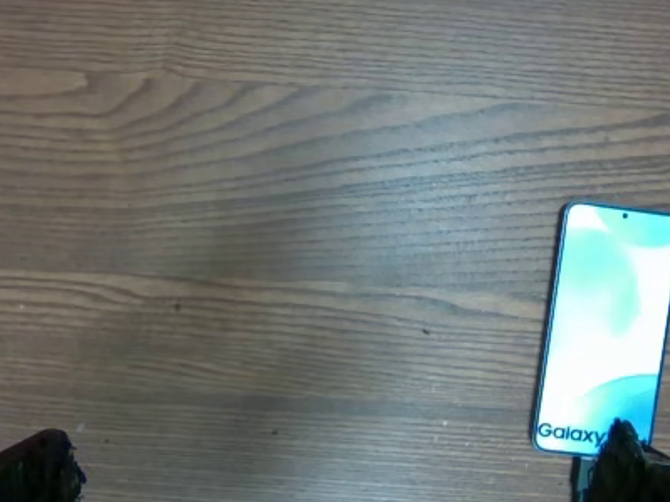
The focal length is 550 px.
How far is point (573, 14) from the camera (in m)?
0.341
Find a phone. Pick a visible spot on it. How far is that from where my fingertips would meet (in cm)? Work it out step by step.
Where the fingertips would meet: pixel (338, 462), depth: about 9.5 cm
Phone: pixel (620, 242), depth: about 33.8 cm
Forward = object depth - fingertip depth = 33.8 - 9.5 = 24.3 cm
Right of the fingertips: about 17.3 cm
Down from the fingertips: about -5.1 cm
Straight-line distance = sqrt(forward^2 + right^2 + down^2) = sqrt(24.3^2 + 17.3^2 + (-5.1)^2) = 30.3 cm
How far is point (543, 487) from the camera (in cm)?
35.2
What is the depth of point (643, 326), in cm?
34.1
